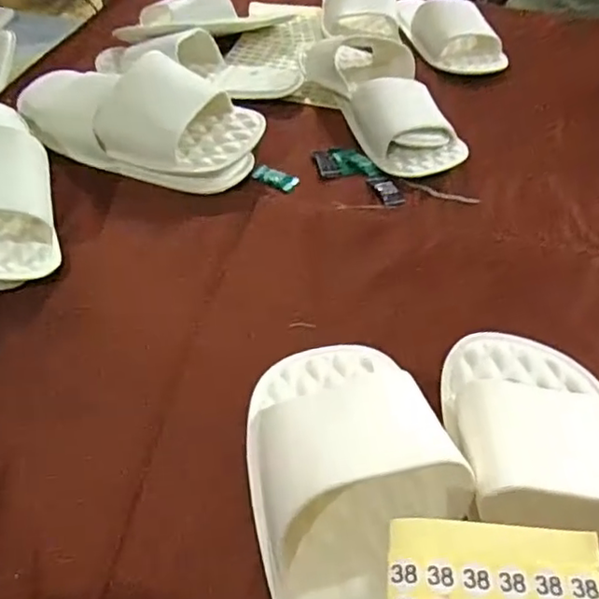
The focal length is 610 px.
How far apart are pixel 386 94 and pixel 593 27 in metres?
0.430

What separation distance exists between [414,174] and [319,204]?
10.2cm

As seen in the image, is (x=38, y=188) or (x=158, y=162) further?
(x=158, y=162)

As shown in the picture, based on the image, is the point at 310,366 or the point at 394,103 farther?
the point at 394,103

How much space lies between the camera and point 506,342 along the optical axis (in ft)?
1.347

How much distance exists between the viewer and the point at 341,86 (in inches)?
25.23

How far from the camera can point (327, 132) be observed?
65.1 centimetres

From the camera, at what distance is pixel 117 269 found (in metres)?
0.478

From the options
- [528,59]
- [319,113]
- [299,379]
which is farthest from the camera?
[528,59]

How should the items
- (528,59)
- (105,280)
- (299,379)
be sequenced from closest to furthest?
(299,379)
(105,280)
(528,59)

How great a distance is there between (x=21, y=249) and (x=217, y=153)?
19.0 cm

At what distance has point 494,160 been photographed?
610 millimetres

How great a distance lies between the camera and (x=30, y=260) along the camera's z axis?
45.3 cm

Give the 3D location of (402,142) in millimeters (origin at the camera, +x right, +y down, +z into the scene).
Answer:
(101, -154, 597)

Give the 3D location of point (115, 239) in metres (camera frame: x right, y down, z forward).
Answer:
(-0.152, -0.050, 0.501)

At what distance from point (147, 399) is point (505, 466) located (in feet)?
0.756

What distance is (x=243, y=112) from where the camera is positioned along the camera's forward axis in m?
0.583

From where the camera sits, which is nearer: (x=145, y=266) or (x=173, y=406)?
(x=173, y=406)

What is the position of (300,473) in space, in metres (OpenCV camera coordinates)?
(0.001, 0.094, 0.329)

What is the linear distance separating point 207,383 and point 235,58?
48.0 centimetres

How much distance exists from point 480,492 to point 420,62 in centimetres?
60.8

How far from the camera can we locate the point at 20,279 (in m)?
0.442

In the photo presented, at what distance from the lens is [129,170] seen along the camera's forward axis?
56.7 centimetres
